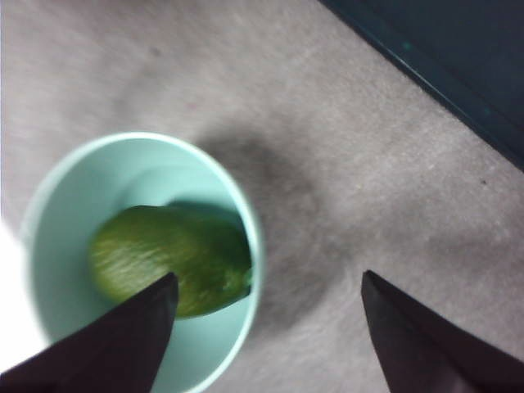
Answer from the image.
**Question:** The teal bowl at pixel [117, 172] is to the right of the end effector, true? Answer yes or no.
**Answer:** no

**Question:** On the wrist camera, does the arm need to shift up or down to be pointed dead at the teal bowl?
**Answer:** Up.

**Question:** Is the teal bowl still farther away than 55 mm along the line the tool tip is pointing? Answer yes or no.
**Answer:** yes

